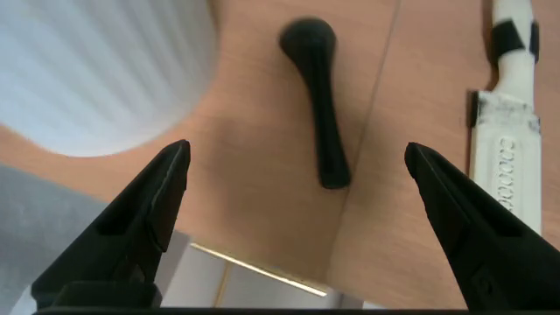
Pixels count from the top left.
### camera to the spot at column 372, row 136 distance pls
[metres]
0.225 metres

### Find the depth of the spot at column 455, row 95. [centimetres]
24.3 centimetres

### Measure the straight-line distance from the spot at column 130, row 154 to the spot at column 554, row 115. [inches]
13.6 inches

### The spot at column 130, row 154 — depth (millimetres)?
207 millimetres

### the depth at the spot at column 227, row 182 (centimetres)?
20.7 centimetres

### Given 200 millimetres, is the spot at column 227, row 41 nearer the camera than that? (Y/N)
N

